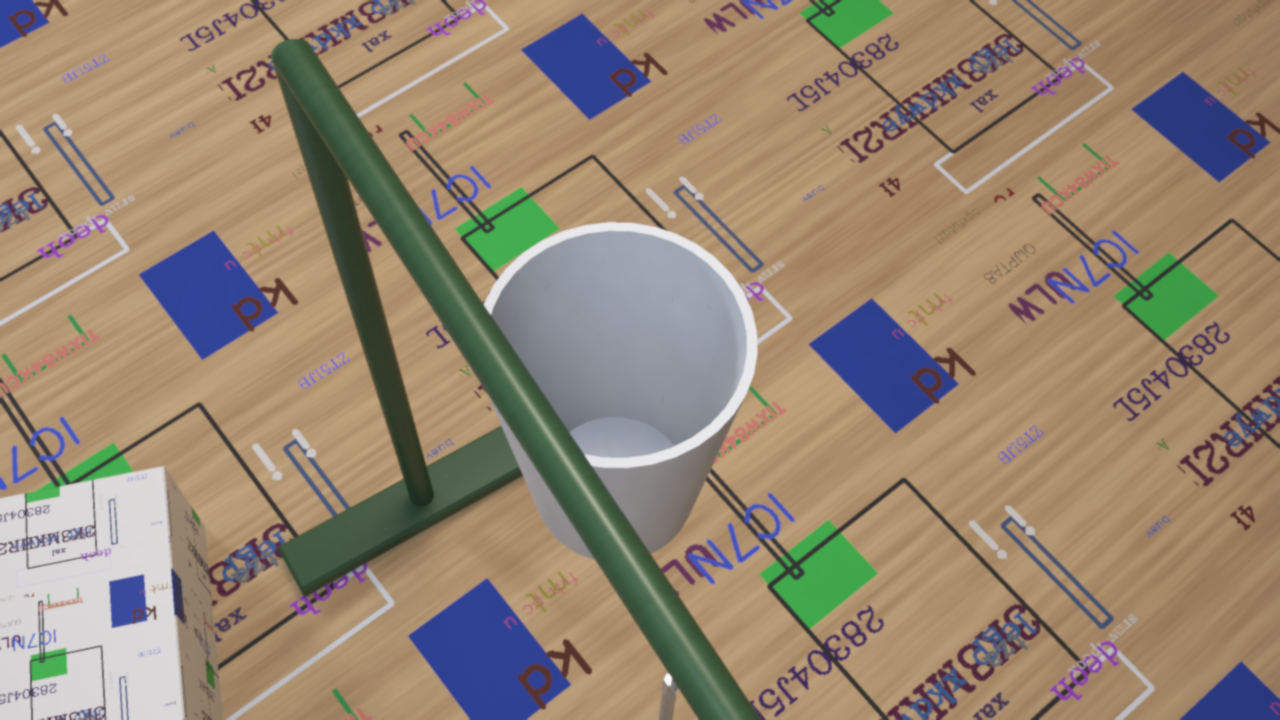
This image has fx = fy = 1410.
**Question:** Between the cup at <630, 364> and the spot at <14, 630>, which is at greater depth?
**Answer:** spot at <14, 630>

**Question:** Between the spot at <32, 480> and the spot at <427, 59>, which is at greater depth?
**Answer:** spot at <427, 59>

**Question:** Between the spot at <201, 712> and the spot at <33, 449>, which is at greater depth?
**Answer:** spot at <33, 449>

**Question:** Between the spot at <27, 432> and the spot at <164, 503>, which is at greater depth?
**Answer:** spot at <27, 432>

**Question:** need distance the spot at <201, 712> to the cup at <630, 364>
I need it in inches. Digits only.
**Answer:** 12.7

